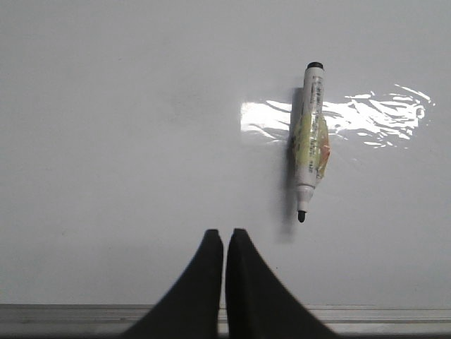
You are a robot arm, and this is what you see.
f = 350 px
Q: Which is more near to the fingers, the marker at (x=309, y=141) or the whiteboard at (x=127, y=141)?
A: The marker.
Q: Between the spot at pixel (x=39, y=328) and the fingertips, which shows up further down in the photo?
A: The spot at pixel (x=39, y=328).
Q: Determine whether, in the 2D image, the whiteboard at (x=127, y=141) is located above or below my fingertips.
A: Above.
